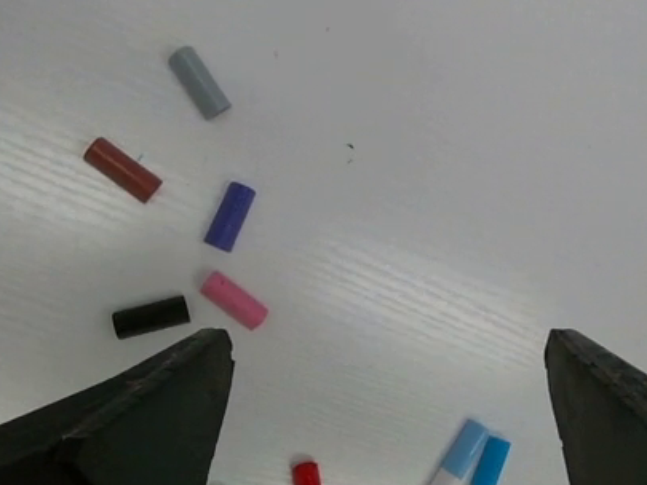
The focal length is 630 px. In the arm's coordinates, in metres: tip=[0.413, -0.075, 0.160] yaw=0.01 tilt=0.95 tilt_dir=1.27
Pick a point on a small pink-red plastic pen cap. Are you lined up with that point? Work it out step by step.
Small pink-red plastic pen cap: pixel (221, 287)
Where the gripper would land if lowered straight down: (269, 305)
Offset right in the picture ≈ -0.022 m
Offset up in the picture ≈ 0.008 m
Picture right, in the arm's axes = (cos(yaw), sin(yaw)) = (cos(0.01), sin(0.01)) = (1.000, 0.010)
Picture up, in the arm's axes = (-sin(yaw), cos(yaw)) = (-0.010, 1.000)
Move = offset right · picture right + offset up · picture up = -0.022 · (1.000, 0.010) + 0.008 · (-0.010, 1.000) = (-0.022, 0.008) m
Goal = tip + move = (0.413, -0.075) + (-0.022, 0.008) = (0.391, -0.067) m
Distance to move = √((-0.022)² + 0.008²) = 0.023 m
Lined up (within 0.02 m)? 0.023 ≥ 0.02, so no
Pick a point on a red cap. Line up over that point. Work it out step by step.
Red cap: pixel (305, 474)
Where the gripper would land if lowered straight down: (269, 305)
Offset right in the picture ≈ 0.015 m
Offset up in the picture ≈ -0.080 m
Picture right, in the arm's axes = (cos(yaw), sin(yaw)) = (cos(0.01), sin(0.01)) = (1.000, 0.010)
Picture up, in the arm's axes = (-sin(yaw), cos(yaw)) = (-0.010, 1.000)
Move = offset right · picture right + offset up · picture up = 0.015 · (1.000, 0.010) + (-0.080) · (-0.010, 1.000) = (0.016, -0.080) m
Goal = tip + move = (0.413, -0.075) + (0.016, -0.080) = (0.429, -0.155) m
Distance to move = √(0.016² + (-0.080)²) = 0.082 m
Lined up already (within 0.02 m)? 0.082 ≥ 0.02, so no
